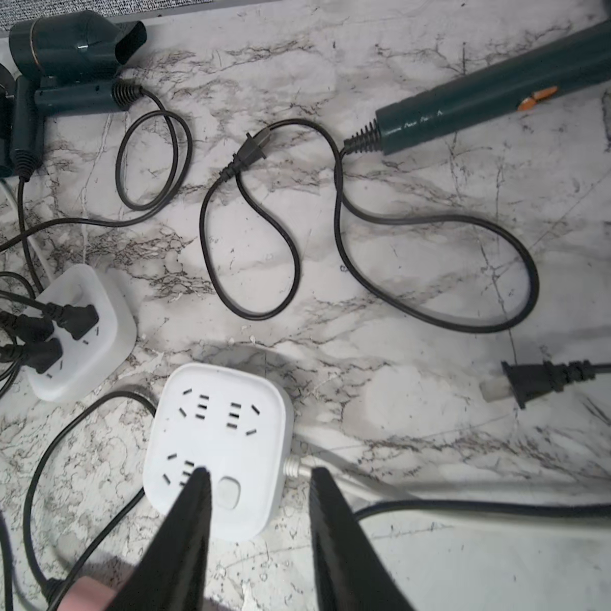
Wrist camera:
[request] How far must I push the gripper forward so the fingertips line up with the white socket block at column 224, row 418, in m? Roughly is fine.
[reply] 0.11 m.
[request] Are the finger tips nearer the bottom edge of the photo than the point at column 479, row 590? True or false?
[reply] False.
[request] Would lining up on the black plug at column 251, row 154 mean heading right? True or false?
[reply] False.
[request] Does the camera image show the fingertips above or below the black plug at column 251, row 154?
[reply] Below.
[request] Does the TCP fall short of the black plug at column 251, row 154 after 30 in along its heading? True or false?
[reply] False.
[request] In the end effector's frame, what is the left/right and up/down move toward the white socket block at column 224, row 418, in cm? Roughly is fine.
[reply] 3 cm left and 9 cm down.
